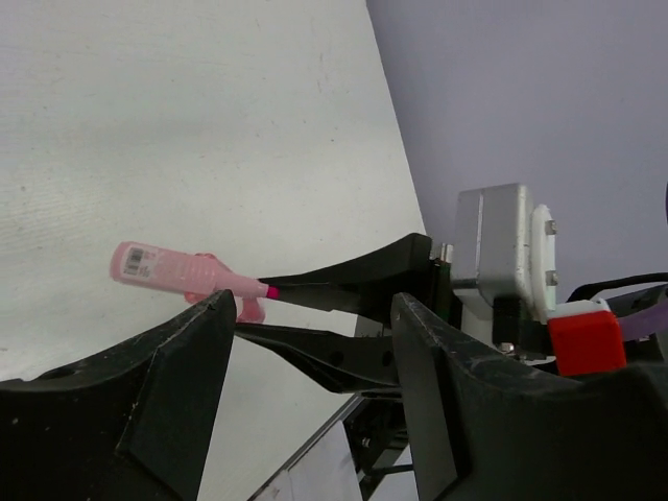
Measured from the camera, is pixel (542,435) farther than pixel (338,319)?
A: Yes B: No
B
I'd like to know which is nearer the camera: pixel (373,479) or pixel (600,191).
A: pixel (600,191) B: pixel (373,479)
B
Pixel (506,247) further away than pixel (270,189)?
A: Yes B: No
B
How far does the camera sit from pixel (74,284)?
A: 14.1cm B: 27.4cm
B
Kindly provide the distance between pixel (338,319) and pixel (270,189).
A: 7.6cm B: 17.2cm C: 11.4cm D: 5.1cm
B
